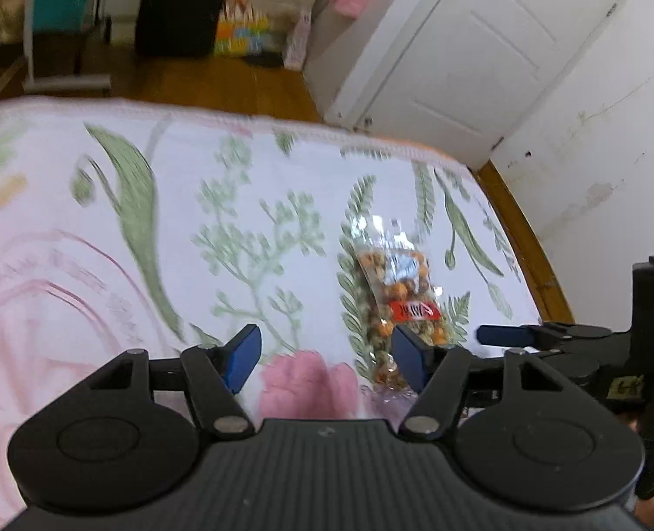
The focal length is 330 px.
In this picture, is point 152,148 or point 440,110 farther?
point 440,110

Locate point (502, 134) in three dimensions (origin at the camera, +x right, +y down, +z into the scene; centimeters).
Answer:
(95.6, -70.7, 148.8)

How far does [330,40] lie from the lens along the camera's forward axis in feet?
3.934

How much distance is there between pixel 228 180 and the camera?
0.314 m

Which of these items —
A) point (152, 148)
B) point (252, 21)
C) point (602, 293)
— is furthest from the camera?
point (252, 21)

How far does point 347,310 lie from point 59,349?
0.241m

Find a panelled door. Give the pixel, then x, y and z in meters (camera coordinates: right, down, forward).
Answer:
[473,60], at (0.619, -0.858, 1.070)

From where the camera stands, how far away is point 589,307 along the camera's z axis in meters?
1.159

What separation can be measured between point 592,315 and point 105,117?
178.7 cm

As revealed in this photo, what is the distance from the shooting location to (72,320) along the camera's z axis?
0.185 m

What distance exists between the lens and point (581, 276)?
120.1cm

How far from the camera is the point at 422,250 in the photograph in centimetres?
37.6

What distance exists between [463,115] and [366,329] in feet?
4.783

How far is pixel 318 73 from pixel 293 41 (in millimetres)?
273

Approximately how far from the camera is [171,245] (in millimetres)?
251

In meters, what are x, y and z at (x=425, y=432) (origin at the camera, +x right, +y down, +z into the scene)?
(0.020, 0.034, 0.058)

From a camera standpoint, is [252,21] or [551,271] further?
[551,271]

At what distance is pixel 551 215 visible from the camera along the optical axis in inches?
53.00
